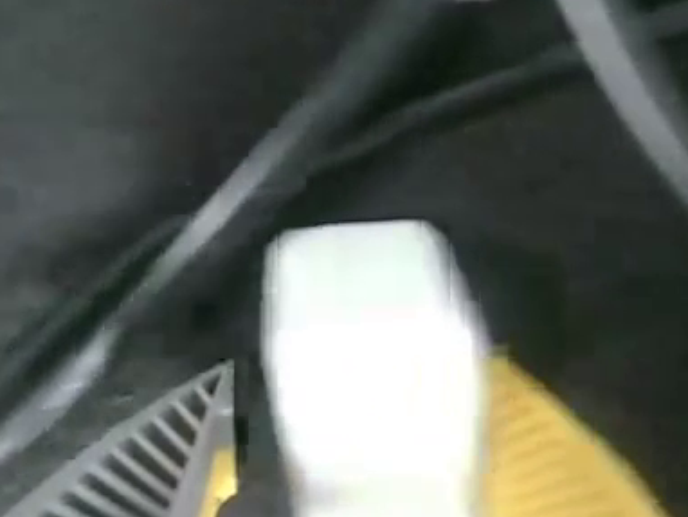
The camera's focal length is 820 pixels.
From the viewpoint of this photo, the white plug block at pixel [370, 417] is 0.089m away.
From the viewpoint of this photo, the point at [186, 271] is 0.111m away.
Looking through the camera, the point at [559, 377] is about 0.123m away.
